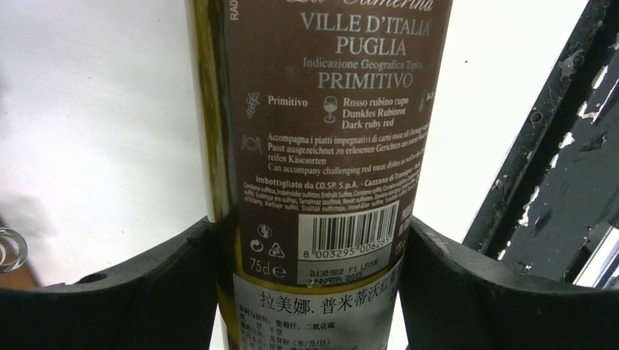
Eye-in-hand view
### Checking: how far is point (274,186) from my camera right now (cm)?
The depth is 8 centimeters.

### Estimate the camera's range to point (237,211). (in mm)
About 84 millimeters from the camera.

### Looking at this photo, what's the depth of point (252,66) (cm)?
Its depth is about 7 centimeters.

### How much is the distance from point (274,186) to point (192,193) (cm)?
Roughly 15 centimeters.

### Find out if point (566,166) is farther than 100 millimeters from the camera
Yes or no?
Yes.

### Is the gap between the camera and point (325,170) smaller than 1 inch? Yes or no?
No.

